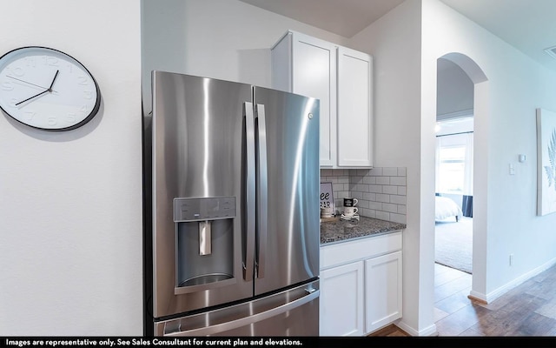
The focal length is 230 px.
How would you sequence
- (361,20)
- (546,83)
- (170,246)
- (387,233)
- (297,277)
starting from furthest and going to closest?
(546,83) → (361,20) → (387,233) → (297,277) → (170,246)

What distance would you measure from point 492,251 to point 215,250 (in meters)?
2.81

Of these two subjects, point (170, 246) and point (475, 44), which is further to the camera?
point (475, 44)

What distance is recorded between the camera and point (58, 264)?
0.87 m

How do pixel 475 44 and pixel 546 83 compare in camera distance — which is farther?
pixel 546 83

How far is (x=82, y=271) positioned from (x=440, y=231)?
19.2ft

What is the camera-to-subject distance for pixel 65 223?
0.88 meters

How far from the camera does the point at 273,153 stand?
1.13 metres

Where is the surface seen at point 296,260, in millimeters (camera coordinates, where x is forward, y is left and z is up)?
(1203, -99, -458)

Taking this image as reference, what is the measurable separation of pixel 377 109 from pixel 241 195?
1650 mm

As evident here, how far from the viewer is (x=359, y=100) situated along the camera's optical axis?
6.63ft

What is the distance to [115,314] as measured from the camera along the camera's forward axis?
941 mm

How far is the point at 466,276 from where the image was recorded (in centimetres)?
284

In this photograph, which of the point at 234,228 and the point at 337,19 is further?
the point at 337,19

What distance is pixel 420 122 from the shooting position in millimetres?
1729

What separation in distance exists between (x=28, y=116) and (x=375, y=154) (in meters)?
2.22

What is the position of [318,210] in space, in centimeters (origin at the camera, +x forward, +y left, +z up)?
(131, -23, -21)

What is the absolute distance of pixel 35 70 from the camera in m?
0.82

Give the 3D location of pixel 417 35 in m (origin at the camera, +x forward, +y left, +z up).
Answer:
(1.74, -1.07, 1.06)

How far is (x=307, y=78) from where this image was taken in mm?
1754

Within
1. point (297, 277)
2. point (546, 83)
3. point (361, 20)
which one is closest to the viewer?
point (297, 277)

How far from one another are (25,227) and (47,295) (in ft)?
0.88

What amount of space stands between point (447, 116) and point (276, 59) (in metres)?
3.04
